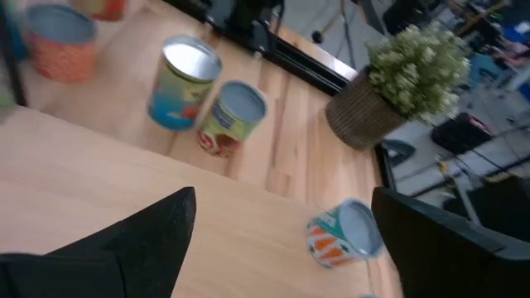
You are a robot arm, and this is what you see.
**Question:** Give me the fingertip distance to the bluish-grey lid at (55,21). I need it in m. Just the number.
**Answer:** 0.33

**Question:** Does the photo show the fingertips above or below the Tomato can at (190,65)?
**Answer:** below

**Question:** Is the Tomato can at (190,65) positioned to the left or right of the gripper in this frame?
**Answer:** left

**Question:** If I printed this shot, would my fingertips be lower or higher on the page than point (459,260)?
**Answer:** higher

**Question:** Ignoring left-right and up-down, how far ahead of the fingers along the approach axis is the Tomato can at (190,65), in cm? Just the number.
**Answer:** 21

